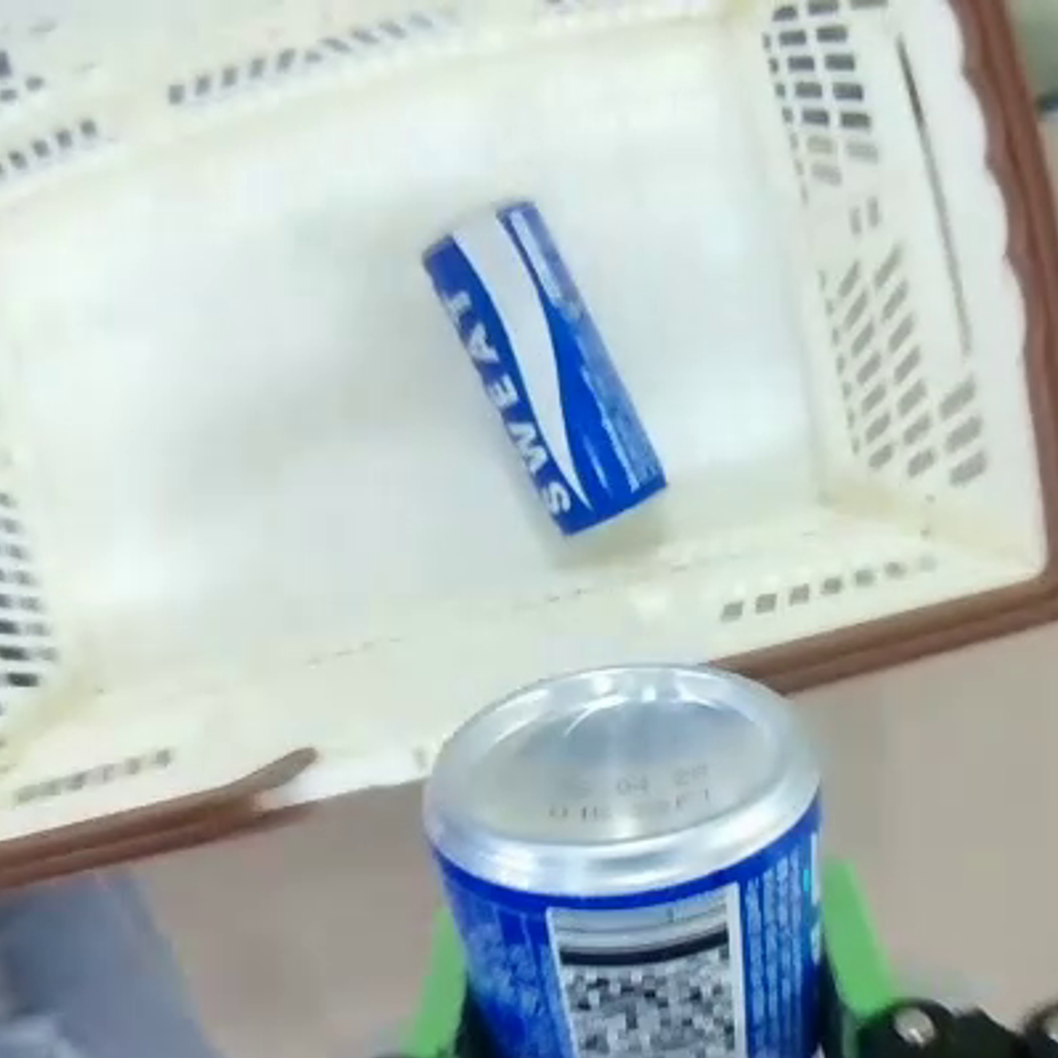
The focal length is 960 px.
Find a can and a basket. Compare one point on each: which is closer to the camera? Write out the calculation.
Can: at (619, 820), depth ≈ 10.6 cm
Basket: at (165, 542), depth ≈ 39.2 cm
Depths: 10.6 < 39.2
Closer to the camera: can
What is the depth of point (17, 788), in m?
0.285
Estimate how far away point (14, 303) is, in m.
0.349
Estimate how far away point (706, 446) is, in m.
0.424
